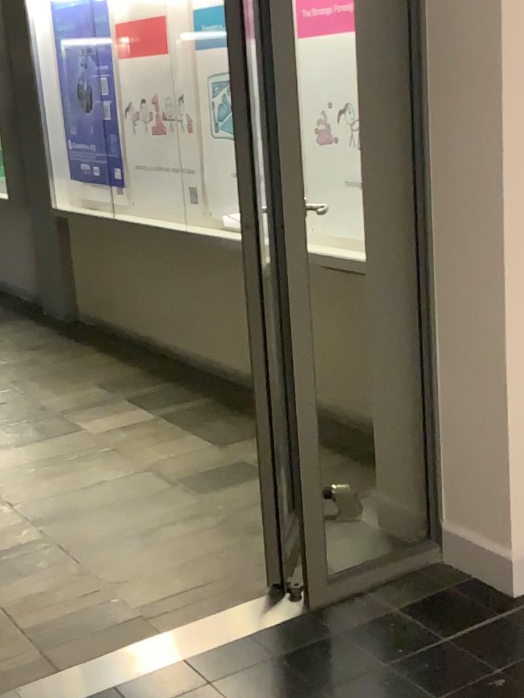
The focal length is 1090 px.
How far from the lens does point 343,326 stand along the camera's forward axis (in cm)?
445

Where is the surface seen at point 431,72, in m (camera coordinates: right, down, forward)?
(0.48, -0.78, 3.03)

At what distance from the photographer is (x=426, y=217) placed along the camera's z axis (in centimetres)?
323

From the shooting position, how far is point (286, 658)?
2.88m

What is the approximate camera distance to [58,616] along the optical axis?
10.5 ft

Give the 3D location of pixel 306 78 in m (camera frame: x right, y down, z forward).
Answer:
(0.17, -1.04, 4.15)

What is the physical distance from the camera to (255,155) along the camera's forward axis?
2886mm

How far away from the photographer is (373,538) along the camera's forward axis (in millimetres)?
3513

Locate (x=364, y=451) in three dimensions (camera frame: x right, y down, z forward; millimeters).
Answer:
(398, 397, 4265)

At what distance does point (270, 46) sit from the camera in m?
2.84

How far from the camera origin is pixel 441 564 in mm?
3360

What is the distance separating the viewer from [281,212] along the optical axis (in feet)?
9.43
